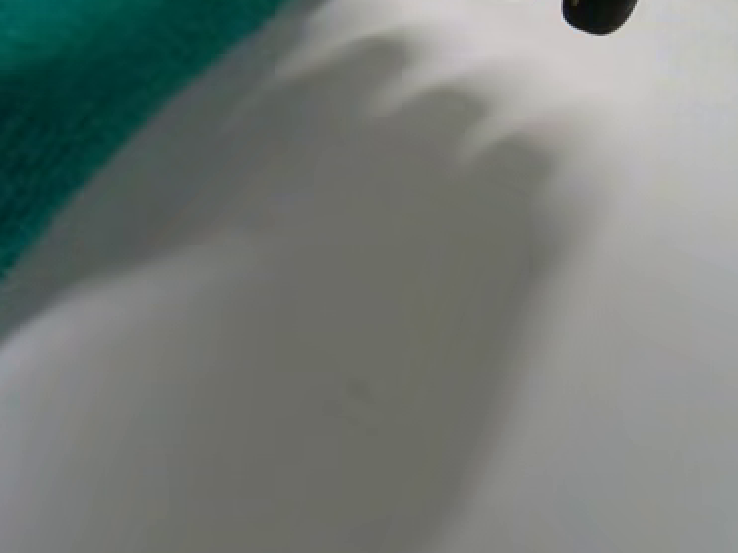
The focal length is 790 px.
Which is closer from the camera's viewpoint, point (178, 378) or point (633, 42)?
point (178, 378)

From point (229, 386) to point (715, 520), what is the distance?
137 millimetres

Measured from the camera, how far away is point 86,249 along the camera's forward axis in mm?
219

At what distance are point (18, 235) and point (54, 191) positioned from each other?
18mm

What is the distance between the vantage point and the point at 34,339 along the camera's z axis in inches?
7.88

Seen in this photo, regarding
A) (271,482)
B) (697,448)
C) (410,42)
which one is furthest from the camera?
(410,42)

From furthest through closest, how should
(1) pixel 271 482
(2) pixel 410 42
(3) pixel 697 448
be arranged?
(2) pixel 410 42, (3) pixel 697 448, (1) pixel 271 482

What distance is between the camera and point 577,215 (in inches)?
11.07

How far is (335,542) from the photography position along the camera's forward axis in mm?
197

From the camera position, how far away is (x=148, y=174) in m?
0.238

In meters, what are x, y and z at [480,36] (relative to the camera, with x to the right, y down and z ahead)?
(0.045, -0.098, 0.321)

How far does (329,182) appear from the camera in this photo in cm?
25.8

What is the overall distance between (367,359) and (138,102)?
112 millimetres

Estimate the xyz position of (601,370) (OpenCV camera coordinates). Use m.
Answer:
(0.069, 0.028, 0.249)

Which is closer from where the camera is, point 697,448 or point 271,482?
point 271,482

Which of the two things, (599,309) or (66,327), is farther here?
(599,309)

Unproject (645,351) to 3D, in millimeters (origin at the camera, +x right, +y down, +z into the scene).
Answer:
(84, 22, 258)

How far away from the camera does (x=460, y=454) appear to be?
220 millimetres

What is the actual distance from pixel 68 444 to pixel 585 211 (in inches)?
7.37

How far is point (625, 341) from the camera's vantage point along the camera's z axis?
0.845 feet

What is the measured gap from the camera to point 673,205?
0.975ft

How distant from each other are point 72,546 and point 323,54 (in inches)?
7.46

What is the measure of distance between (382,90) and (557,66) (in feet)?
0.269
